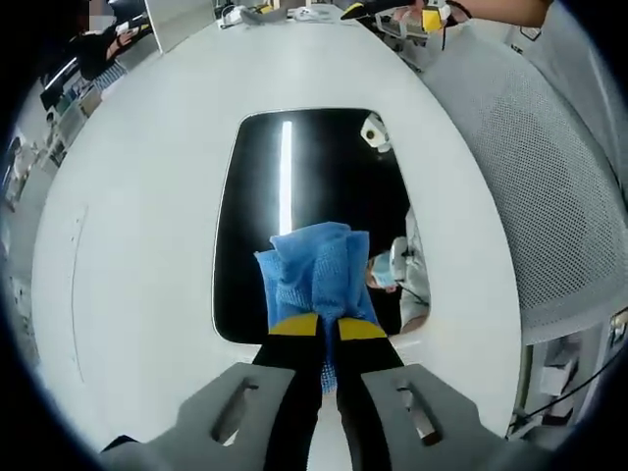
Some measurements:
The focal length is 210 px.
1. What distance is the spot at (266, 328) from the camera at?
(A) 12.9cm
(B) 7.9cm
(A)
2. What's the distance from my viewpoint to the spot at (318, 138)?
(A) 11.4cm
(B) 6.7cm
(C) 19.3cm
(C)
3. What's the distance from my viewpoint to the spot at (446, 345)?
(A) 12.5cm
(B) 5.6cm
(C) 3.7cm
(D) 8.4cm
(A)
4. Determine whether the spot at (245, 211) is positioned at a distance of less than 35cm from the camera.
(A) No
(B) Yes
(B)
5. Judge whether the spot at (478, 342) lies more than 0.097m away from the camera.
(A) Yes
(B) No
(A)
